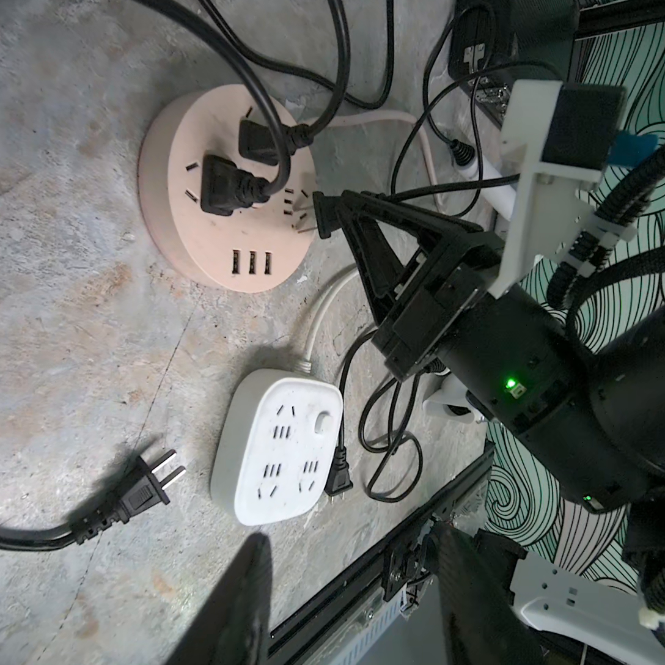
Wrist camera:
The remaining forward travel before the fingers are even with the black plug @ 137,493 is 3.8in.
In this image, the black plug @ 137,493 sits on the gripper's left.
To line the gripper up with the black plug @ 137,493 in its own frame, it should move 4.7in left and 3.7in down.
